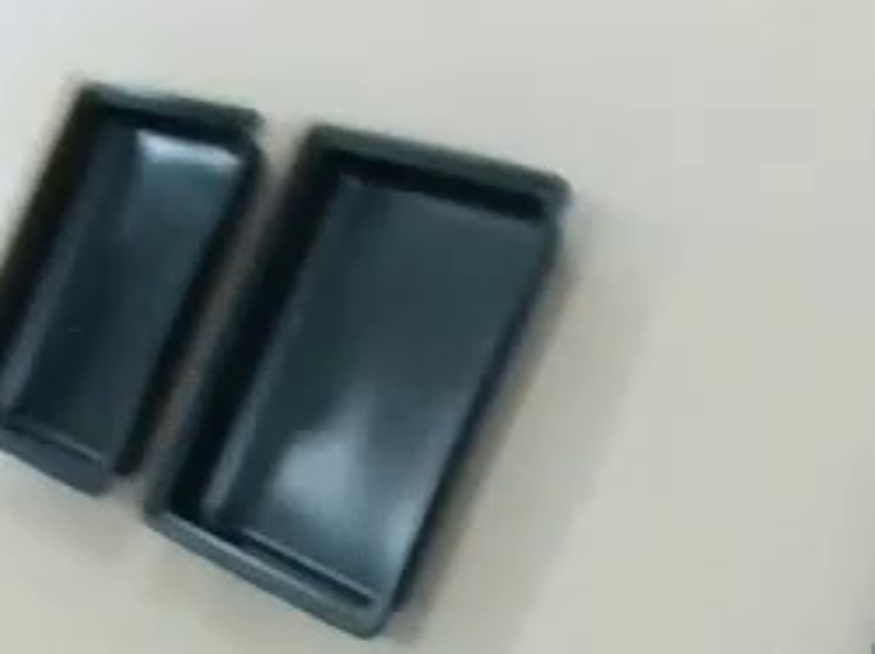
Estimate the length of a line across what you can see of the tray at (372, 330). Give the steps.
Real span ≈ 18.7 cm
Edge pixels: (264, 584), (448, 157)
Apparent span = √((448 - 264)² + (584 - 157)²) = 465 px
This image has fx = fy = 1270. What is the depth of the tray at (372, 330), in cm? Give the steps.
Distance = focal length · real span / apparent span = 1270 · 18.7 / 465 = 51.1 cm
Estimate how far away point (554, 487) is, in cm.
47.3
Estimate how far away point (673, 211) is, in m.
0.475
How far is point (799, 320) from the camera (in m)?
0.440
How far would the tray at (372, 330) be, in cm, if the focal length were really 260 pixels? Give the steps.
Distance = focal length · real span / apparent span = 260 · 18.7 / 465 = 10.5 cm
